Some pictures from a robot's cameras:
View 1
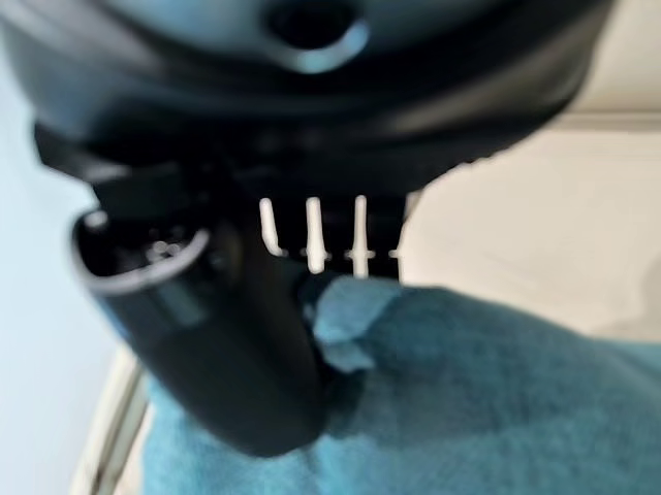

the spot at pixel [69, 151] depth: 5.6 cm
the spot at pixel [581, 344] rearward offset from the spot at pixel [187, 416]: 2.0 cm
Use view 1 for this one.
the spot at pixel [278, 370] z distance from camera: 8.1 cm
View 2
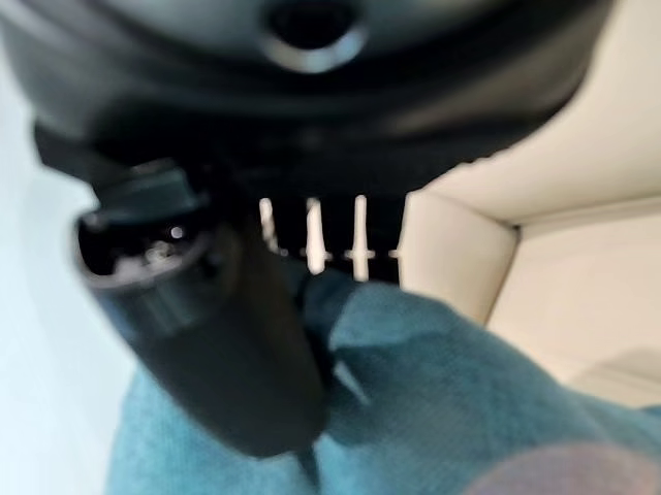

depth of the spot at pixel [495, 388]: 9.1 cm
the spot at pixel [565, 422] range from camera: 8.6 cm
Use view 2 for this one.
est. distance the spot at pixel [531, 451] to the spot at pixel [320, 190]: 8.8 cm
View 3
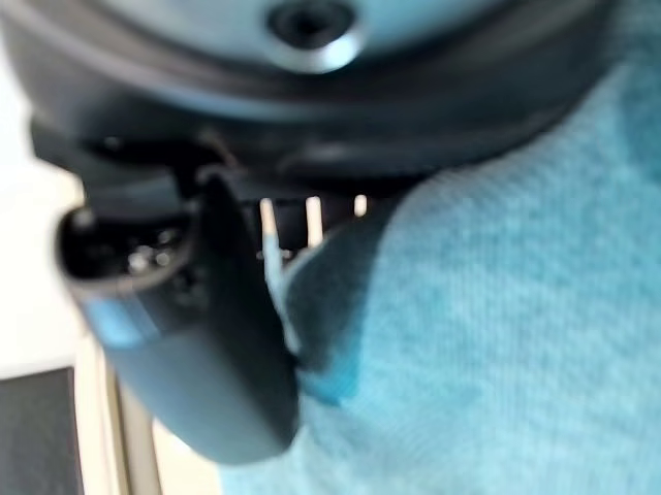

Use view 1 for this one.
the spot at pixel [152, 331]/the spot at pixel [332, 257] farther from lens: The spot at pixel [332, 257]
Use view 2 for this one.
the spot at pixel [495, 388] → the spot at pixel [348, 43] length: 9.5 cm
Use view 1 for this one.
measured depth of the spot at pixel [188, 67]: 4.7 cm
